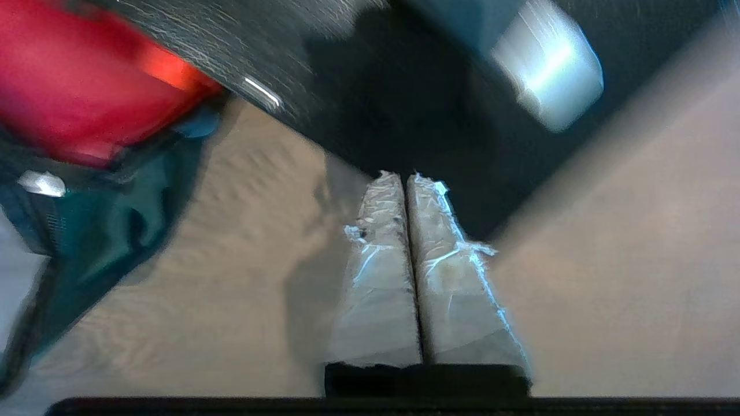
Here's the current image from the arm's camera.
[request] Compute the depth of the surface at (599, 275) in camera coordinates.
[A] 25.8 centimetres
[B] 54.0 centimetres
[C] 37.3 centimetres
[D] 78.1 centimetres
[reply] C
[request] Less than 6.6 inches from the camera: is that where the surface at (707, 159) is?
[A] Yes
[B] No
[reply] B
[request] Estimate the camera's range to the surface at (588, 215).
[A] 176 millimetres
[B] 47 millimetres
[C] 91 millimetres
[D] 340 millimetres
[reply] D
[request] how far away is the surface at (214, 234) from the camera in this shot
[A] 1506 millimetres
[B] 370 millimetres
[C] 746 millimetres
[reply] B
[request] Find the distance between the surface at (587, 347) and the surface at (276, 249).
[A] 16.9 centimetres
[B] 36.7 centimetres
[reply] B
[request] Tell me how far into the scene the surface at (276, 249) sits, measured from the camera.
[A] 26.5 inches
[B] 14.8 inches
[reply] B
